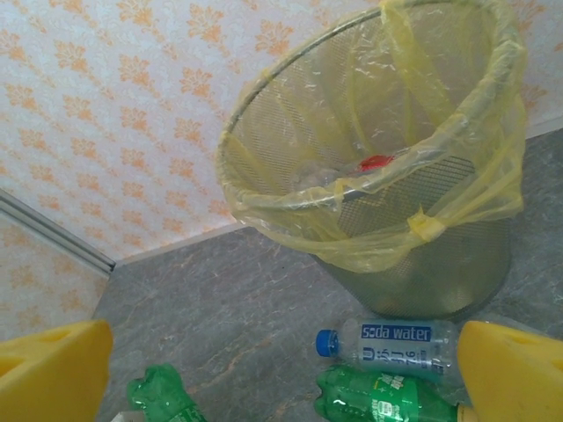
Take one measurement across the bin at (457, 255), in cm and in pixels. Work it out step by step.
Real size ≈ 24.4 cm
Edge pixels: (217, 159), (522, 159)
Size in the image = 522 − 217 = 305 px
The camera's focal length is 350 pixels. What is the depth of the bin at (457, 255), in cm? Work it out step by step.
Distance = focal length × real size / size in the image = 350 × 24.4 / 305 = 28.0 cm
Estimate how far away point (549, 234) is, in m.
0.41
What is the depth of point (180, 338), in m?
0.61
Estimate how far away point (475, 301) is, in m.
0.38
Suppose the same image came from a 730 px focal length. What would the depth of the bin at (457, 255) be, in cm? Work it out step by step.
Distance = focal length × real size / size in the image = 730 × 24.4 / 305 = 58.4 cm
